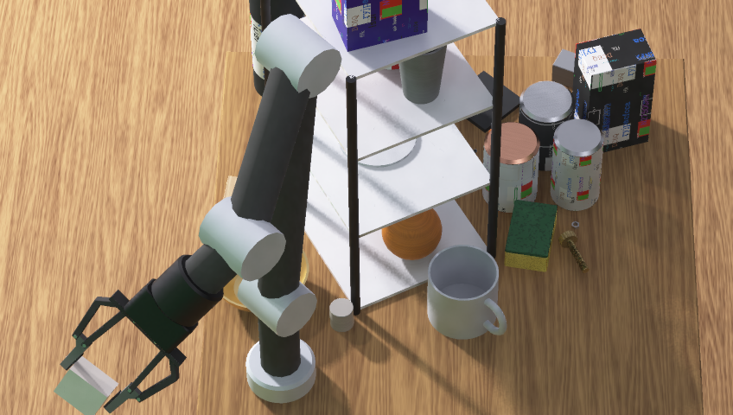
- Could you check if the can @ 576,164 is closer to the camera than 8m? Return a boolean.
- true
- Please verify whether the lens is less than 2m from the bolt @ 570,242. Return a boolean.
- false
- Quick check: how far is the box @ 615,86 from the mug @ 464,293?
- The real-world distance between the box @ 615,86 and the mug @ 464,293 is approximately 0.35m.
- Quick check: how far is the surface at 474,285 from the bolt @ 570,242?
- A string stretched from the surface at 474,285 to the bolt @ 570,242 would measure 0.14m.
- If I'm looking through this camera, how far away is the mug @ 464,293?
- The mug @ 464,293 sits 3.74m from the camera.
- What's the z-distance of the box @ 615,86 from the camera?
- The estimated depth of the box @ 615,86 from the camera is 3.79m.
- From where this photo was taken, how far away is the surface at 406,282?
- The surface at 406,282 is at a depth of 3.75m.
